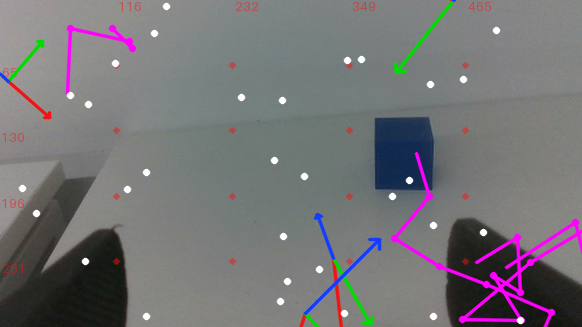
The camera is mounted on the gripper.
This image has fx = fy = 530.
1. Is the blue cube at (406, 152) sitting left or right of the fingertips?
right
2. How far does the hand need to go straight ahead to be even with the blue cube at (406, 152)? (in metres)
0.327 m
